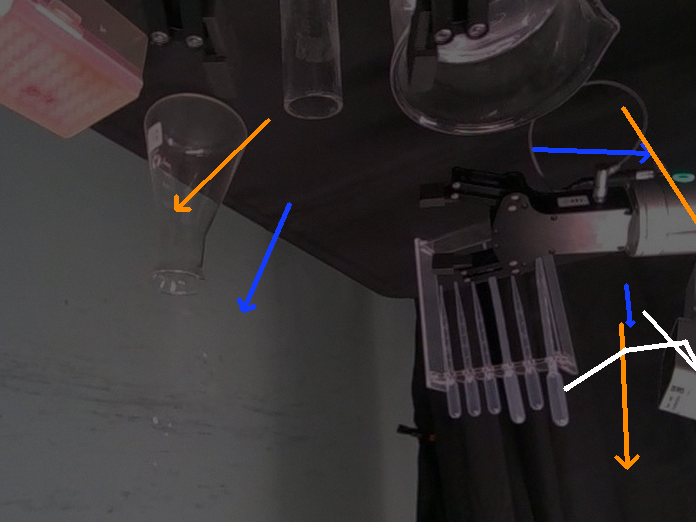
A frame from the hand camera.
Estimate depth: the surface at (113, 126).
approximately 0.422 metres
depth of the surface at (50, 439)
approximately 0.586 metres
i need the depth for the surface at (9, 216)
approximately 0.601 metres
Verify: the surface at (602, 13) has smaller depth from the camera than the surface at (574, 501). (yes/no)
yes
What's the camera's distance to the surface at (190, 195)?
approximately 0.372 metres
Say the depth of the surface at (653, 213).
approximately 0.334 metres
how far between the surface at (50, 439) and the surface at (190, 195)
approximately 0.412 metres
